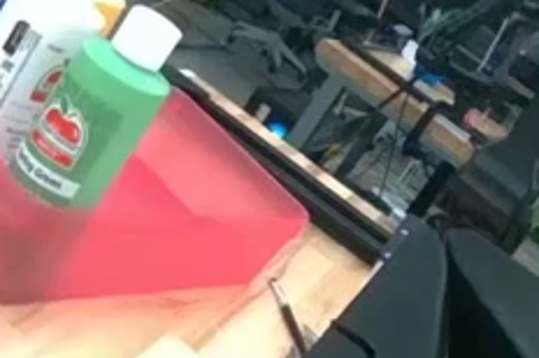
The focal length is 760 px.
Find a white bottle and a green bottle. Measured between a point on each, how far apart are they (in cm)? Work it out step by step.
White bottle: pixel (49, 19), depth ≈ 39.1 cm
Green bottle: pixel (108, 98), depth ≈ 36.7 cm
Gap across the image ≈ 5.8 cm
Depth gap = 39.1 − 36.7 = 2.4 cm
Distance = √(gap across the image² + depth gap²) = √(5.8² + 2.4²) = 6.3 cm
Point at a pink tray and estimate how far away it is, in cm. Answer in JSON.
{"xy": [175, 231], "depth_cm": 45.0}
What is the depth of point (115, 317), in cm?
43.7
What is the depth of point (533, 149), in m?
0.725
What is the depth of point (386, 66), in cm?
228.5
